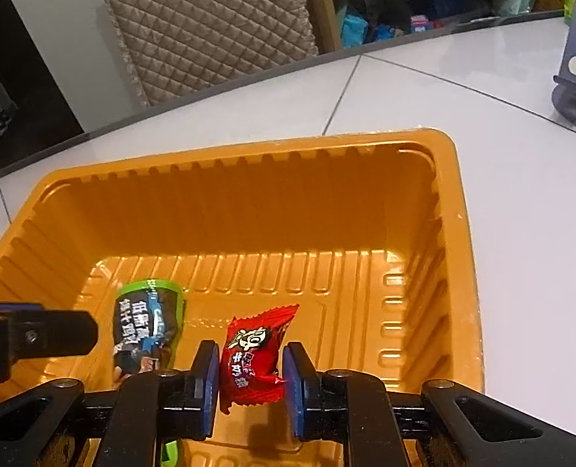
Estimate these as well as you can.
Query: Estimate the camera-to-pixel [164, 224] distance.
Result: 29.7 cm.
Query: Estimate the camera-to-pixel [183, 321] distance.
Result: 26.6 cm.
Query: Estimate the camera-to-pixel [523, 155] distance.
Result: 30.5 cm.
